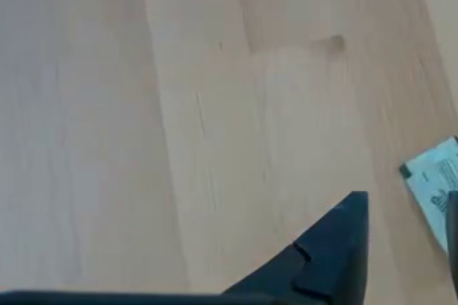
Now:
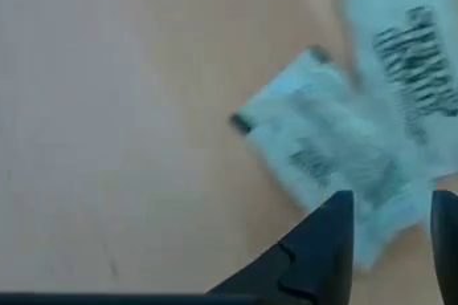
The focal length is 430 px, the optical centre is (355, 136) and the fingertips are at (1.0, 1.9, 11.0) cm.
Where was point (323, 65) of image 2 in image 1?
out of view
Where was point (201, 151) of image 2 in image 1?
[378, 190]
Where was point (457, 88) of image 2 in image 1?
out of view
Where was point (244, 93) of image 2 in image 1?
[409, 155]
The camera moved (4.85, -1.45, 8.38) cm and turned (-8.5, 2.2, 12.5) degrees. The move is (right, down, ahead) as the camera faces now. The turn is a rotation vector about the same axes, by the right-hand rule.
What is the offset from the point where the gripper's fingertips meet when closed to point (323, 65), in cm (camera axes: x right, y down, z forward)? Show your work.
Match in image 1: out of view, so can't triangulate
Estimated depth ≈ 12.2 cm
Right of the camera = (x - centre x) × depth / focal length = (323 - 355) × 12.2 / 430 = -0.9 cm
Down from the camera = (y - centre y) × depth / focal length = (65 - 136) × 12.2 / 430 = -2.0 cm
Offset = (right, down, depth) - fingertips = (-0.9, -2.0, 12.2) - (1.0, 1.9, 11.0) = (-1.9, -3.9, 1.2) cm
Would closing now pinch that exact spot? no
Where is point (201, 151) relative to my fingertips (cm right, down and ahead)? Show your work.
Match in image 1: (378, 190)
Lens distortion: small
Corrected for the turn = (378, 190) rotated by (8.5, -2.2, -12.5) degrees = (366, 122)
Shift in x = 366 - 201 = 165 px
Pixels from centre = 366 - 355 = 11 px
Depth = (focal length × move right - pixels from centre × move ahead) / shift = (430 × 4.85 - 11 × 8.38) / 165 = (2085.5 - 92.18) / 165 = 1993.32 / 165 = 12.1 cm
Right of the camera = (x - centre x) × depth / focal length = (201 - 355) × 12.1 / 430 = -4.3 cm
Down from the camera = (y - centre y) × depth / focal length = (151 - 136) × 12.1 / 430 = 0.4 cm
Offset = (right, down, depth) - fingertips = (-4.3, 0.4, 12.1) - (1.0, 1.9, 11.0) = (-5.3, -1.5, 1.1) cm
Would closing now pinch that exact spot? no
